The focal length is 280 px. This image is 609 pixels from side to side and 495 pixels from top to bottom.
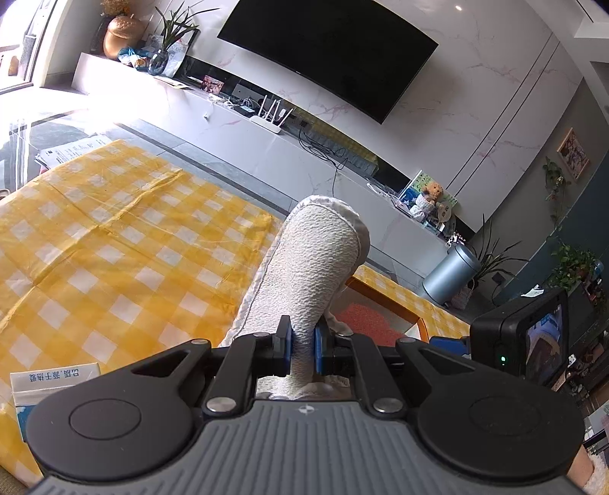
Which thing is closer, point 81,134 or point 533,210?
point 81,134

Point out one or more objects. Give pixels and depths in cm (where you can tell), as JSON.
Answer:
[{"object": "orange-rimmed box", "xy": [420, 327], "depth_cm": 33.8}, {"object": "reddish sponge", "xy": [365, 320]}, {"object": "white textured cloth", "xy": [312, 262], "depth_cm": 13.0}, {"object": "yellow-and-white checked tablecloth", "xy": [114, 236], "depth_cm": 31.8}]

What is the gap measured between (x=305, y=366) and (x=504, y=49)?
7.705ft

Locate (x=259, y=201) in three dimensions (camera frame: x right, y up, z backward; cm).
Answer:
(-25.3, 28.9, -151.3)

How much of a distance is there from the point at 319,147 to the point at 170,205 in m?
1.54

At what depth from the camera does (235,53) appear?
1501mm

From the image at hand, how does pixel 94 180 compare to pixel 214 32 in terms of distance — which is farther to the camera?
pixel 214 32

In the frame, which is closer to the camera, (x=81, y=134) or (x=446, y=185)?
(x=81, y=134)

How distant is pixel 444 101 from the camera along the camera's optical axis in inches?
61.06

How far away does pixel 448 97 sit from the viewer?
1.53 metres

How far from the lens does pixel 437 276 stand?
181.7 centimetres

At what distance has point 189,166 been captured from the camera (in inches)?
55.38

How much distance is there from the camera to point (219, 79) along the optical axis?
1.61 metres

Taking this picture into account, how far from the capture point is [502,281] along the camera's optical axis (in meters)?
2.30

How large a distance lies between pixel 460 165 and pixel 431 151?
0.864ft

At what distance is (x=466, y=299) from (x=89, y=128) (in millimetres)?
2777

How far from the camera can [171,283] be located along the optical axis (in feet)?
1.06

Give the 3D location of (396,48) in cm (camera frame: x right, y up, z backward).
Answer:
(54.8, 124.3, -131.9)
